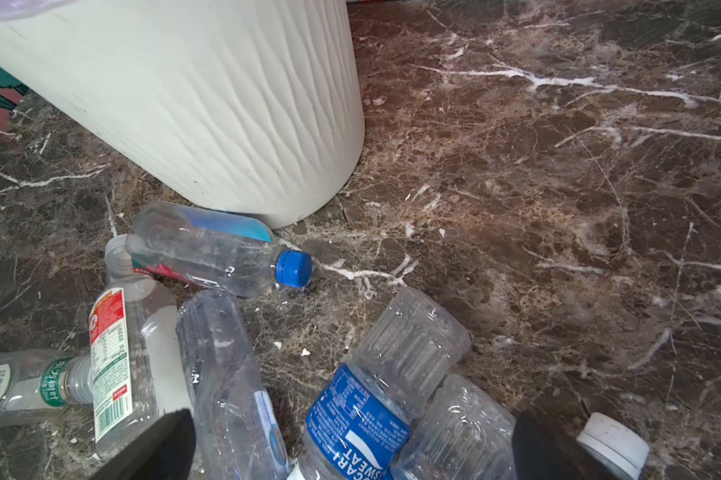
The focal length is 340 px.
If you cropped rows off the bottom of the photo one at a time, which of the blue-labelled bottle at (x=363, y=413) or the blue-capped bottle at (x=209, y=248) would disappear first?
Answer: the blue-labelled bottle
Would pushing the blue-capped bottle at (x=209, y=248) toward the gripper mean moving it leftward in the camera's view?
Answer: no
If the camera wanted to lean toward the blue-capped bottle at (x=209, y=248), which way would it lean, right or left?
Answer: left
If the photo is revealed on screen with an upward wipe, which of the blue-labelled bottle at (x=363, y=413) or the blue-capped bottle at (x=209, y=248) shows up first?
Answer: the blue-labelled bottle
